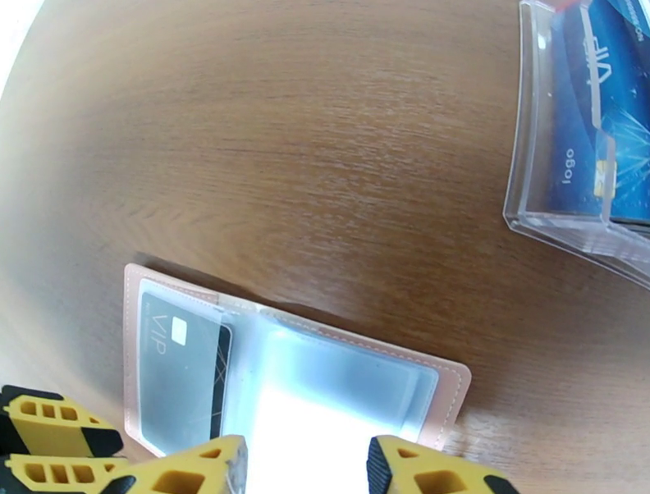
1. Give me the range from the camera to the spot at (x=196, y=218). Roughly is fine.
6 inches
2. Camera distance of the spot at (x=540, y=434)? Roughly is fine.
4 inches
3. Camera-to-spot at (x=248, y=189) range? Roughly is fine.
5 inches
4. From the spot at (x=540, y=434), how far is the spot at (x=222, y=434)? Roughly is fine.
6 inches
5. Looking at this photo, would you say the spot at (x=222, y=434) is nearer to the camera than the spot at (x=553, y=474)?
Nope
